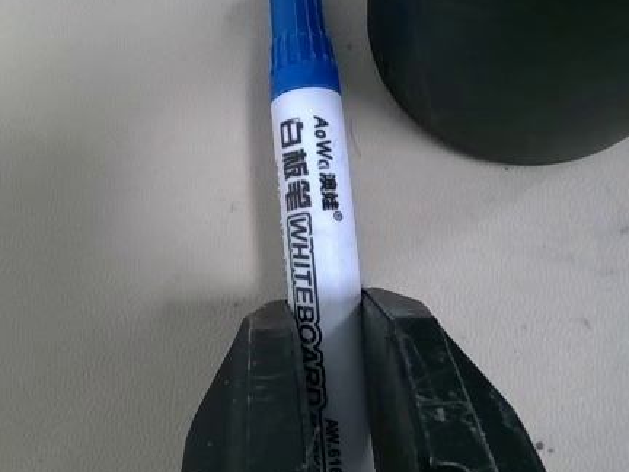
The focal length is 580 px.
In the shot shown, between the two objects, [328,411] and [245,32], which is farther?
[245,32]

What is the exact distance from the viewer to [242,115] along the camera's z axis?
12.0cm

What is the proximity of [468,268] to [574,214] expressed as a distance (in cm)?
2.3

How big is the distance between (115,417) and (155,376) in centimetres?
1.0

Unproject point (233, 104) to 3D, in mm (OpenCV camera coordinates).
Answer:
(-17, -28, 121)

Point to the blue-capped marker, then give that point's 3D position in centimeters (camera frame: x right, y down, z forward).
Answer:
(307, 177), at (-0.1, -1.0, 10.1)

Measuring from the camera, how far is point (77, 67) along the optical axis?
123mm

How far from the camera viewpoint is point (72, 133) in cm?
11.9

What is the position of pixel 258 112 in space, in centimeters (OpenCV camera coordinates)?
(-1.2, -2.6, 12.1)

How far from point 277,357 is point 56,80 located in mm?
87

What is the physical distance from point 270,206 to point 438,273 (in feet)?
0.117

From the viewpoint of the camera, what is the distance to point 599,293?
113mm

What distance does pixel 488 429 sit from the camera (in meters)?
0.067

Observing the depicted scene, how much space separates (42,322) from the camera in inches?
4.28

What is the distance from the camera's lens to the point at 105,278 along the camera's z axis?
4.38 inches

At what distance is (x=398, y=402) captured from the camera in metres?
0.072
